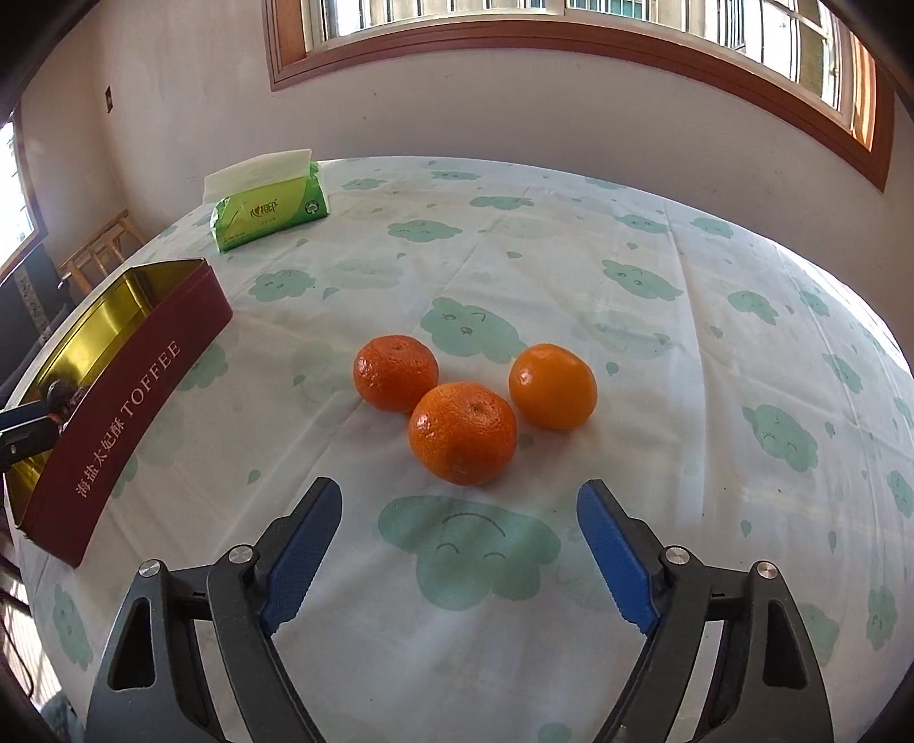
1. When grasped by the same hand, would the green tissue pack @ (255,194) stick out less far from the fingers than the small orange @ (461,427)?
No
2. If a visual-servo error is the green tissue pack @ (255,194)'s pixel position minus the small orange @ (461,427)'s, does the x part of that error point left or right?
Left
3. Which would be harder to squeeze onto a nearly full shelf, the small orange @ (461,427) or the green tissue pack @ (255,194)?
The green tissue pack
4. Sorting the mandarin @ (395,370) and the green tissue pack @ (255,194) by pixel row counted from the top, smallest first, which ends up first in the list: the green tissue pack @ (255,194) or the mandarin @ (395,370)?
The green tissue pack
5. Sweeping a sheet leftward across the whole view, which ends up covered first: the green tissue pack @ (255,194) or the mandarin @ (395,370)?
The mandarin
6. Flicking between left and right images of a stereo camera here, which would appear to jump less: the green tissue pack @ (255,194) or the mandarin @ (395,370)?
The green tissue pack
